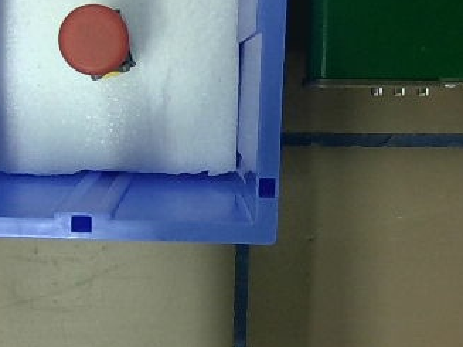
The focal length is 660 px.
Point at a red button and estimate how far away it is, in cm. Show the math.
Location: (94, 40)
Edge pixels: (94, 4), (94, 75)
Span in pixels = 75 - 4 = 71 px
Real span ≈ 3.8 cm
Depth = focal length * real span / span in pixels = 660 * 3.8 / 71 = 35.3 cm
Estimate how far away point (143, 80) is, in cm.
43.0
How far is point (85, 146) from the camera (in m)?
0.434
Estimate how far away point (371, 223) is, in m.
0.477
